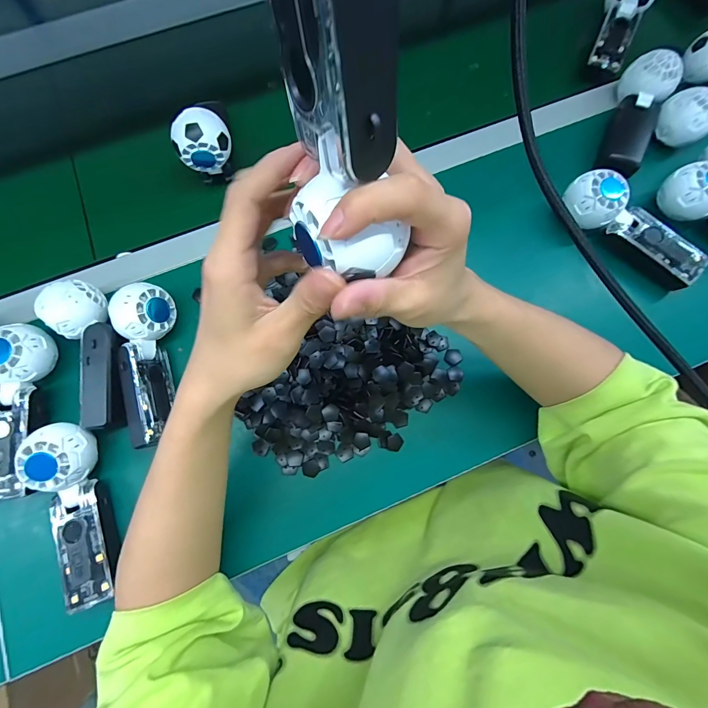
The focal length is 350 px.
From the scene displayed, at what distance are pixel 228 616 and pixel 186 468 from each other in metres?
0.145

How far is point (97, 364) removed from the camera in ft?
1.158

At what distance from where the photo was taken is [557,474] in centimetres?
38.3

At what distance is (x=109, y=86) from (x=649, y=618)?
109.6cm

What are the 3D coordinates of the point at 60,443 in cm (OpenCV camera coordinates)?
(-27.6, 8.3, 32.5)

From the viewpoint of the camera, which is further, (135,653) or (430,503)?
(430,503)

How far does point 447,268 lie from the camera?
0.643 feet

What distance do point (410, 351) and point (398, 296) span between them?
0.217 m

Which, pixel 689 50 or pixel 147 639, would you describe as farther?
pixel 689 50

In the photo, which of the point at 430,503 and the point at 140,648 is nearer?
the point at 140,648

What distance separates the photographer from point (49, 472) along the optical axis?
1.060 feet

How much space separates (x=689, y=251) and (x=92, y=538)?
70.7 cm

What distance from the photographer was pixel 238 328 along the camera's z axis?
19.0 cm

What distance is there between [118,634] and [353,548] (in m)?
0.270

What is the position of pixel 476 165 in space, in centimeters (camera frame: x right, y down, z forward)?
(16.9, -26.4, 49.2)

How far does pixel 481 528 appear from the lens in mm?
409

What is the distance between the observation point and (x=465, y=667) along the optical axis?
229 mm

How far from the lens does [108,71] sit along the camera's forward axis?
2.201ft

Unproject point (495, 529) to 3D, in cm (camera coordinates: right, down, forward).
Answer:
(14.8, 18.4, 39.3)

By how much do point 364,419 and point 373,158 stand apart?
285 millimetres

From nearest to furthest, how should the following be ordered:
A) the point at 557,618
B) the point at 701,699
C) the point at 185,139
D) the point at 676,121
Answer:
the point at 701,699 < the point at 557,618 < the point at 185,139 < the point at 676,121

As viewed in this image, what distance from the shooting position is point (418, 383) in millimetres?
399

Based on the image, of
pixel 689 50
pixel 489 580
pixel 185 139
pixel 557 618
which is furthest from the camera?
pixel 689 50
